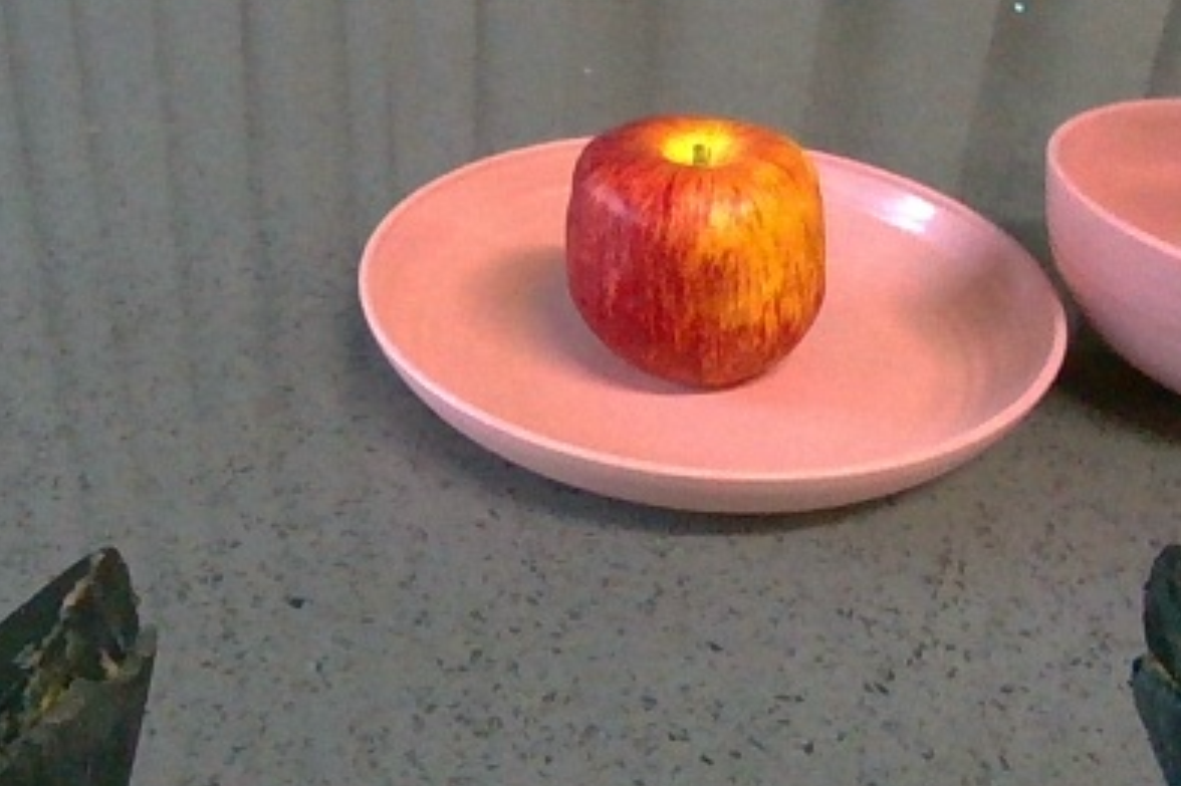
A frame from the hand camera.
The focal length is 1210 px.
<question>Tell me how far it is between the plate at x=938, y=341 and the apple at x=697, y=221. Give it in cm. Format: JSON</question>
<answer>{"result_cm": 10}</answer>
<question>depth of the apple
Give it in cm. Format: JSON</question>
<answer>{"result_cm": 30}</answer>
<question>Tell me the width of the apple in the real world. Give it in cm. Format: JSON</question>
<answer>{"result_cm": 7}</answer>
